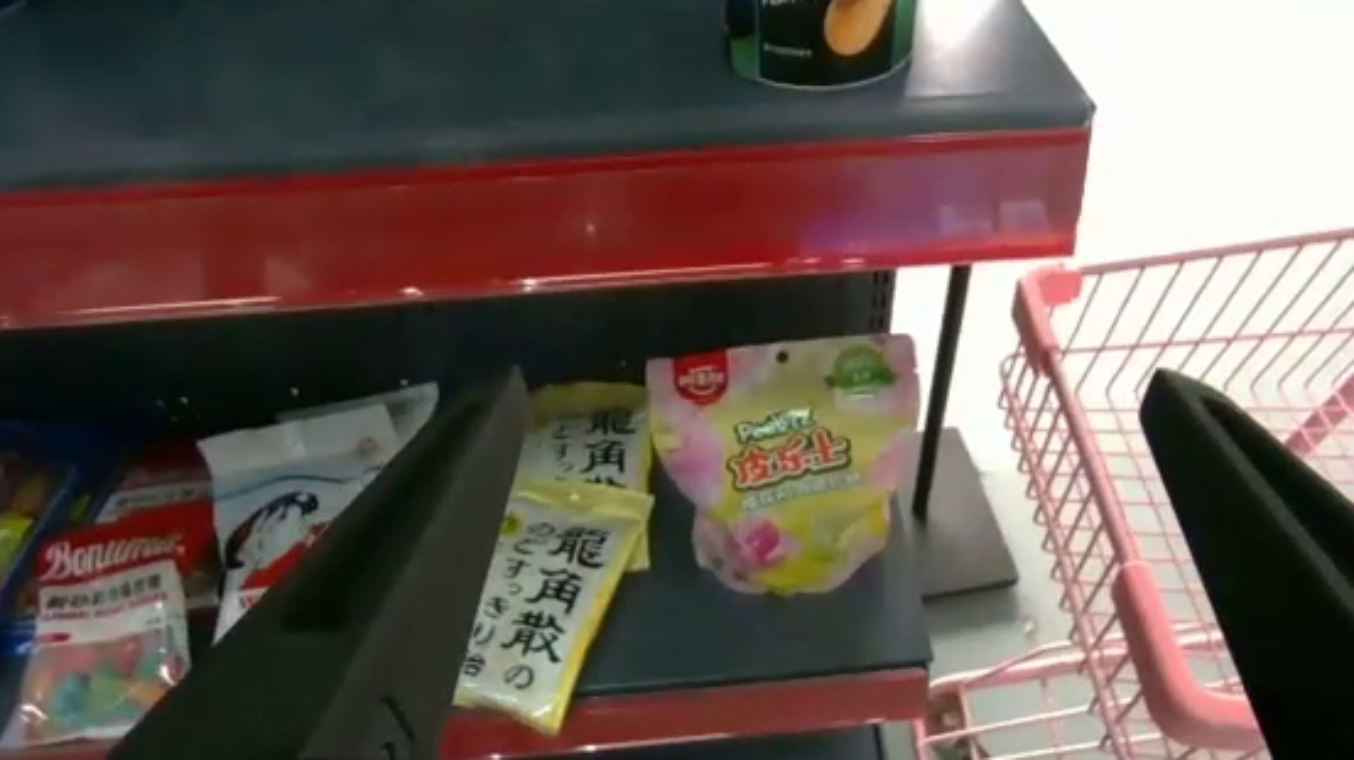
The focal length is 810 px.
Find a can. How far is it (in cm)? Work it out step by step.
Location: (818, 30)
Edge pixels: (729, 34), (913, 34)
Size in pixels = 913 - 729 = 184 px
Physical size ≈ 5.8 cm
Depth = focal length × physical size / size in pixels = 810 × 5.8 / 184 = 25.5 cm
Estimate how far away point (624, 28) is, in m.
0.295
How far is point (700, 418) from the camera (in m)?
0.508
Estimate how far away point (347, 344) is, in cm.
67.7
